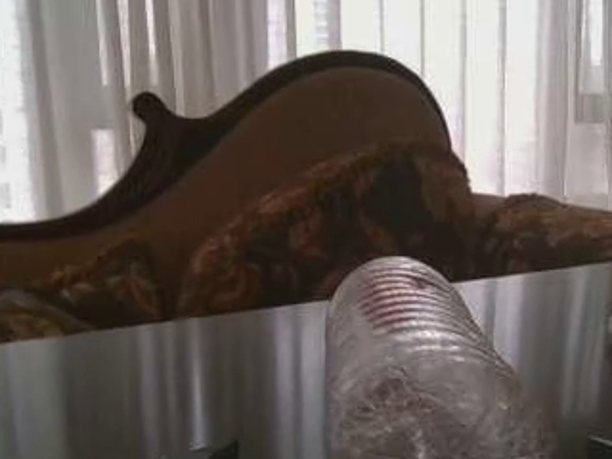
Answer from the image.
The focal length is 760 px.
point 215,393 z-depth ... 0.35 meters
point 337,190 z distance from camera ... 1.59 meters
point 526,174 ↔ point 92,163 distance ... 1.61 meters
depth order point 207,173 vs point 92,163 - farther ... Point 92,163
